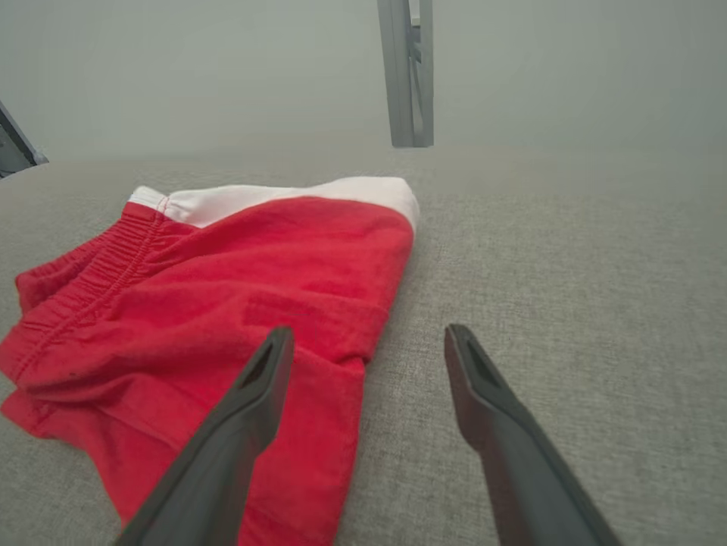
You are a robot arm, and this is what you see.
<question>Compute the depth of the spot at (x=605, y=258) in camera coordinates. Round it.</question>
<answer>It's about 19 cm away.</answer>
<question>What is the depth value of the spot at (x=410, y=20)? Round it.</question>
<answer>55 cm or so.</answer>
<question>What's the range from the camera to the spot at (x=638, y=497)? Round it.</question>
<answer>It's about 11 cm away.</answer>
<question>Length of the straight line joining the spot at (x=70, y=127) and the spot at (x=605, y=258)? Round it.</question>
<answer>109 cm</answer>
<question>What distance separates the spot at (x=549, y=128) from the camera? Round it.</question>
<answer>I'd say 57 cm.</answer>
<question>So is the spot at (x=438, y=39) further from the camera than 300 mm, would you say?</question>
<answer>Yes</answer>
